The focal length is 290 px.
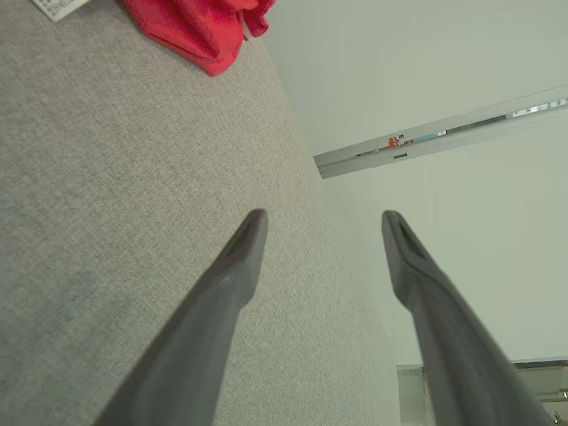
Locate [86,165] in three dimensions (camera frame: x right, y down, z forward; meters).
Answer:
(-0.094, -0.023, 0.146)

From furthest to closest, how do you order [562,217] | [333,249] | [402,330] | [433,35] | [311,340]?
[402,330], [562,217], [433,35], [333,249], [311,340]

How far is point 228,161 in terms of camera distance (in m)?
0.24

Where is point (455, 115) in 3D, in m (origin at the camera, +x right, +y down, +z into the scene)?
(0.398, -0.226, 0.623)

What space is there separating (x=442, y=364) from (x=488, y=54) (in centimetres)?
71.8

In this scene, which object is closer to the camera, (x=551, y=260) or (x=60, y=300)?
(x=60, y=300)

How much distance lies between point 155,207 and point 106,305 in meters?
0.06

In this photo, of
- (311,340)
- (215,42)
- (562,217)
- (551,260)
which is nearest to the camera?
(215,42)

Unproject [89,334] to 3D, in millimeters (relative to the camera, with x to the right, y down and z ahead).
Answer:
(-87, 55, 138)

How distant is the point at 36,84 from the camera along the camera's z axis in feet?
0.44

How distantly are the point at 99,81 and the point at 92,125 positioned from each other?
26 millimetres

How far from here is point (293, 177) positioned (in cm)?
34.1

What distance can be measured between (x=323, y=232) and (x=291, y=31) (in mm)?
488

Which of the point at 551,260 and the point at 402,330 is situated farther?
the point at 402,330

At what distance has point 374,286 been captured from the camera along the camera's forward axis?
3.261ft

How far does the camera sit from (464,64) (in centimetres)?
56.3

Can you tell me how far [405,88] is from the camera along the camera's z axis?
2.041 feet

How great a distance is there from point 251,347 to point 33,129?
0.608 ft

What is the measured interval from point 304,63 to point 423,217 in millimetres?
523

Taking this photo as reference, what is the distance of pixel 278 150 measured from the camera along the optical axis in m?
0.32

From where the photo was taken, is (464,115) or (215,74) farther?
(464,115)

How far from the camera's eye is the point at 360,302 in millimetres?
494

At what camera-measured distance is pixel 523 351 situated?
38.86 inches
